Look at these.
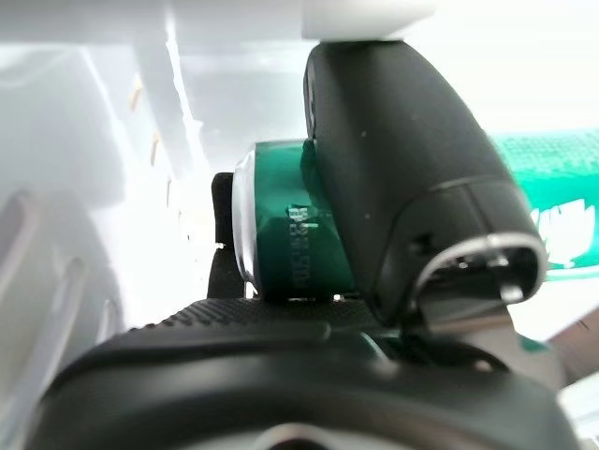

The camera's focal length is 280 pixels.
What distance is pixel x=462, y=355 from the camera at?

approximately 0.051 meters

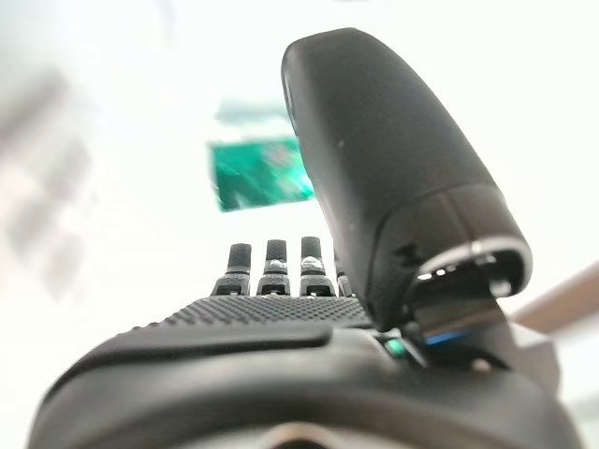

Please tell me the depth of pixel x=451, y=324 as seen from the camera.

approximately 0.051 meters

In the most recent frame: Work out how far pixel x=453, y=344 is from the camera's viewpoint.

approximately 0.050 meters

